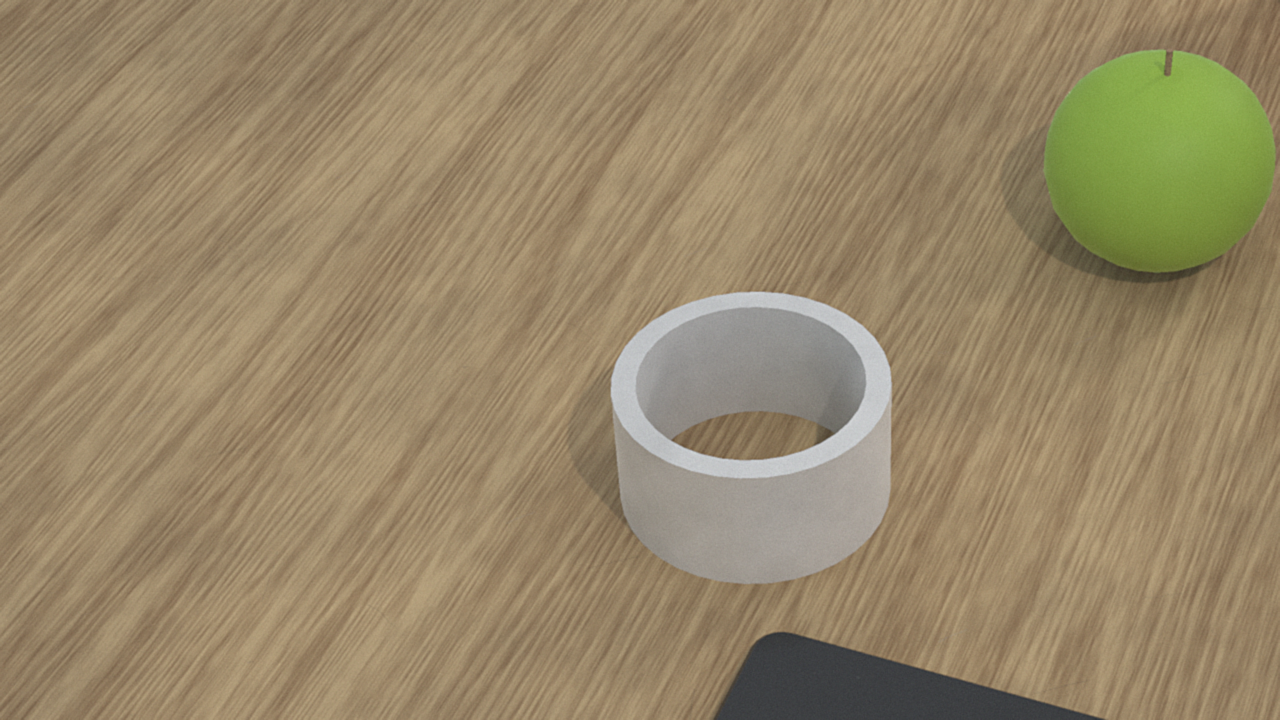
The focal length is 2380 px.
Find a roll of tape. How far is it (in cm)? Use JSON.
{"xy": [753, 498], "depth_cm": 75.3}
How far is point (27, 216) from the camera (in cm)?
95.6
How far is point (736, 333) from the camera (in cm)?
81.7
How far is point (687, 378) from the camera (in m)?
0.822
